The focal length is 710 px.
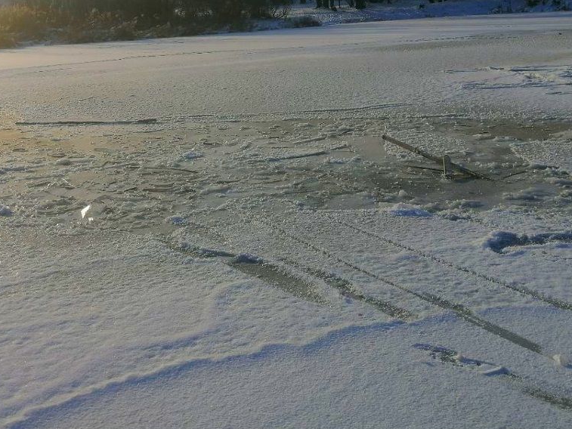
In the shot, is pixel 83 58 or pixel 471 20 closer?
pixel 83 58

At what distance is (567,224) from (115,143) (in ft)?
10.7

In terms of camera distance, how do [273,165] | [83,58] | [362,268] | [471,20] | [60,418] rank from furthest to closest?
1. [471,20]
2. [83,58]
3. [273,165]
4. [362,268]
5. [60,418]

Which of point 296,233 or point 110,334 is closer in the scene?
point 110,334

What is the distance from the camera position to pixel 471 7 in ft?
93.5

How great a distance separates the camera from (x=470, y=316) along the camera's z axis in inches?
102

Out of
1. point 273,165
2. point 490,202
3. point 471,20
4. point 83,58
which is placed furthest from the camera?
point 471,20

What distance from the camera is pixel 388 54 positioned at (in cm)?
1051

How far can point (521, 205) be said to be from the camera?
3.75 meters

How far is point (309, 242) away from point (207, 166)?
1.49 meters

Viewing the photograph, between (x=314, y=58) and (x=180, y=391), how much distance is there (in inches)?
341

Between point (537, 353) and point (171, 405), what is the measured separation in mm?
1187

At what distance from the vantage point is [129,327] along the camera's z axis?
2.51 meters

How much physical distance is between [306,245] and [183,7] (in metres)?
20.4

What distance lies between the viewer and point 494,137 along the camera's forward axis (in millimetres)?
5210

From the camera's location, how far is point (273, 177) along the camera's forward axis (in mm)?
4338

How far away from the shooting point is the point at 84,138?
5.48m

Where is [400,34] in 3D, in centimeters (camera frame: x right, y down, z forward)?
(233, -367, 1449)

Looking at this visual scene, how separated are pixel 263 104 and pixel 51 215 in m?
3.30

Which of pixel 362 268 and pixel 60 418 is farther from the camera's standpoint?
pixel 362 268

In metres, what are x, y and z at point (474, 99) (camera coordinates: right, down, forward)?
(1.72, -1.06, 6.58)

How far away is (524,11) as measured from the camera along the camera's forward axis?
26.5 m

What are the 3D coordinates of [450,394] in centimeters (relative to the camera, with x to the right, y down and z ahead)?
(48, 53, 212)
